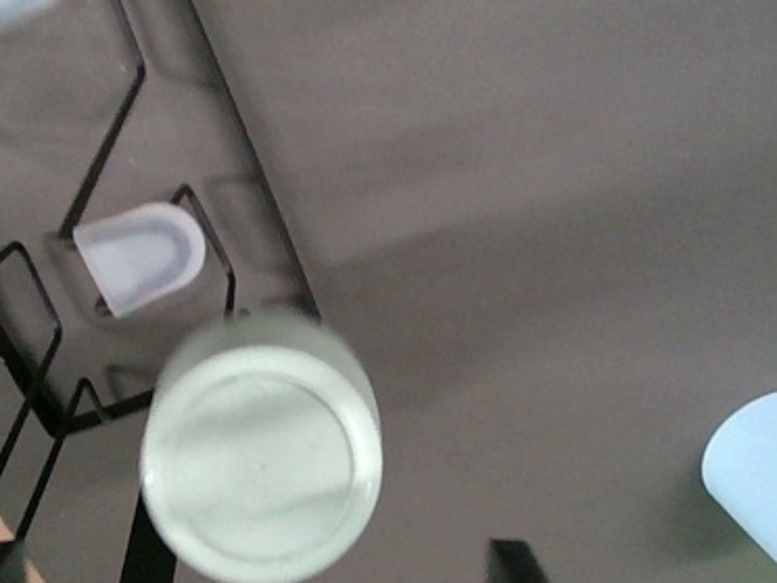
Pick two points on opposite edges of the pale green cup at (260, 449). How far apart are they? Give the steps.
Physical span ~ 5.6 cm
Opposite edges: (140, 449), (381, 449)
Apparent span = 381 - 140 = 241 px
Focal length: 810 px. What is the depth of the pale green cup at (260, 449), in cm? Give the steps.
Distance = focal length * physical span / apparent span = 810 * 5.6 / 241 = 18.8 cm
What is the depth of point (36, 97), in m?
0.304
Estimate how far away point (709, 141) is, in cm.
32.6
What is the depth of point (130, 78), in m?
0.303
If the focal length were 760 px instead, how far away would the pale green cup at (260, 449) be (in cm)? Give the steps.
Distance = focal length * physical span / apparent span = 760 * 5.6 / 241 = 17.7 cm
